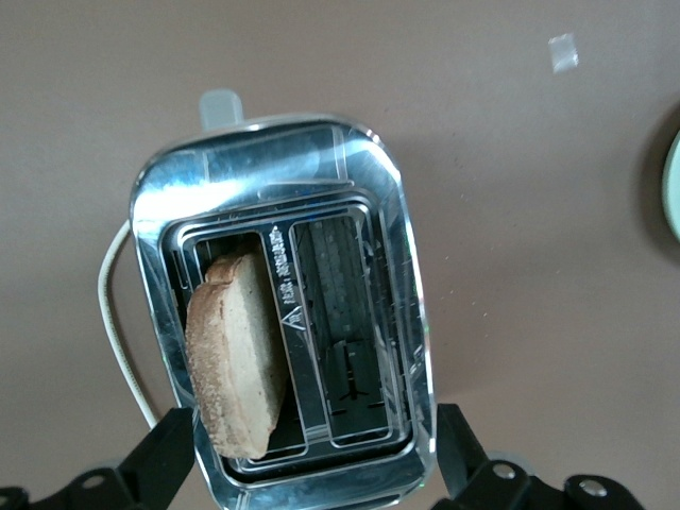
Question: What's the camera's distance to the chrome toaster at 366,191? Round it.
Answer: 0.22 m

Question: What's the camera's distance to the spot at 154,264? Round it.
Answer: 0.22 m

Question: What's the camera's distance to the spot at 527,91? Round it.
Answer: 0.39 m

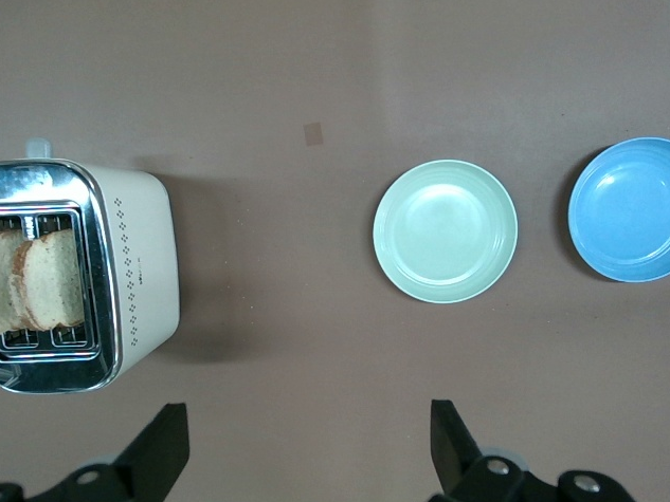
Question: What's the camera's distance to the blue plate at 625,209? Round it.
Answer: 0.57 m

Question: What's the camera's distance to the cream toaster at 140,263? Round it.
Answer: 0.48 m

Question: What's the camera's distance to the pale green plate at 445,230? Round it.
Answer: 0.58 m

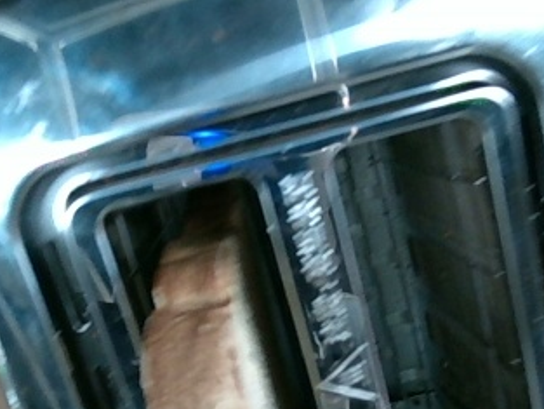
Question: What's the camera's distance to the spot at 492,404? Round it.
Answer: 0.21 m

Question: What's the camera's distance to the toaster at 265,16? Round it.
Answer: 0.14 m

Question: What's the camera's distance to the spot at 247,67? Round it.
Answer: 0.14 m

